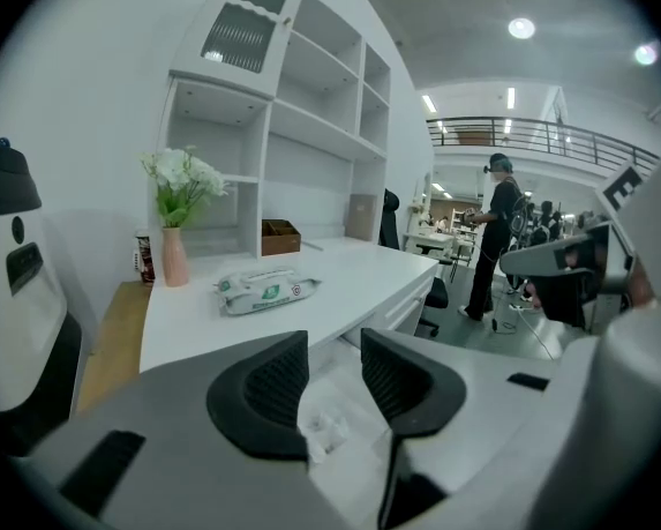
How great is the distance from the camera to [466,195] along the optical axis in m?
3.605

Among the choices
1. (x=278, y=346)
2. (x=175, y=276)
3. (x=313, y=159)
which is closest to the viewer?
(x=278, y=346)

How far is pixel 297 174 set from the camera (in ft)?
2.492

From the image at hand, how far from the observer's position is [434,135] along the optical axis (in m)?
3.435

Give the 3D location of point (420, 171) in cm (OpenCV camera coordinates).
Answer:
(109.8, -112.8, 179.1)

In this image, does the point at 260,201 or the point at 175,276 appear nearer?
the point at 175,276

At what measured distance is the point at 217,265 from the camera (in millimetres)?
449

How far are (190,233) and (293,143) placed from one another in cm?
58.3

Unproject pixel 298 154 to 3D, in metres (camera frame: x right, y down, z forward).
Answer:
(-0.157, -0.523, 0.723)

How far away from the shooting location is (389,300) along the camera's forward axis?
0.395 metres

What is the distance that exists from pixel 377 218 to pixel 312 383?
2.833ft

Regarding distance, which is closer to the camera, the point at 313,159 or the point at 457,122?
the point at 313,159

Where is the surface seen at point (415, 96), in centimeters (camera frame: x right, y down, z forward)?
(97.7, -191.7, 134.0)

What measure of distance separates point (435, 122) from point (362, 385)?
5.583 metres

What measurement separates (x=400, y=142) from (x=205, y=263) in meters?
1.743

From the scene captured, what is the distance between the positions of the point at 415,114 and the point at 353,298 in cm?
222.6

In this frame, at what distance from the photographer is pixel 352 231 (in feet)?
3.451

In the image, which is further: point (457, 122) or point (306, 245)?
point (457, 122)

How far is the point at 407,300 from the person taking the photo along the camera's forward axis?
51.9cm

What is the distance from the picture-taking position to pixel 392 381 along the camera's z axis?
0.082 metres

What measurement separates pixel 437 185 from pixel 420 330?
4349 millimetres

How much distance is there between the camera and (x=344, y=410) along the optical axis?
301mm

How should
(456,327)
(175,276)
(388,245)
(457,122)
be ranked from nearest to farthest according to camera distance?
1. (175,276)
2. (388,245)
3. (456,327)
4. (457,122)
